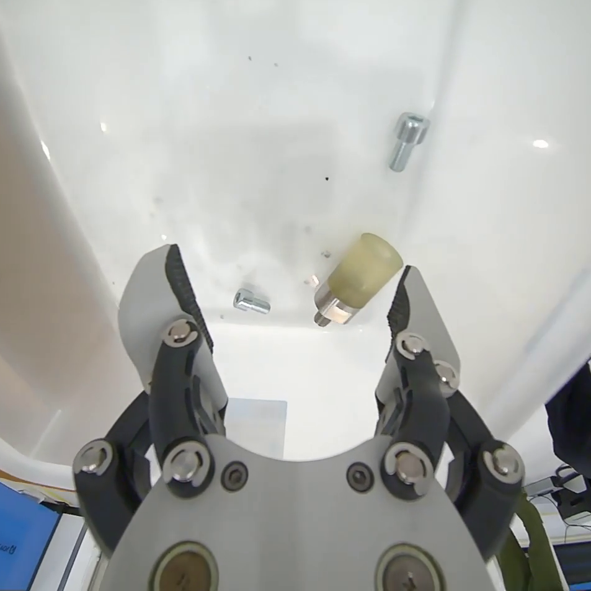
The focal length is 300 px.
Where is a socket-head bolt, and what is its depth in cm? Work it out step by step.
Location: (406, 141)
Edge pixels: (399, 171), (416, 115)
Apparent size = sqrt((416 - 399)**2 + (171 - 115)**2) = 59 px
Physical size ~ 2.3 cm
Depth = focal length * physical size / apparent size = 300 * 2.3 / 59 = 11.7 cm
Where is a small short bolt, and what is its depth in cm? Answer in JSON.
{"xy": [252, 302], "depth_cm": 18.3}
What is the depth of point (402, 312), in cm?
11.0
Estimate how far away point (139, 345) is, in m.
0.086
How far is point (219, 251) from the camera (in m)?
0.165
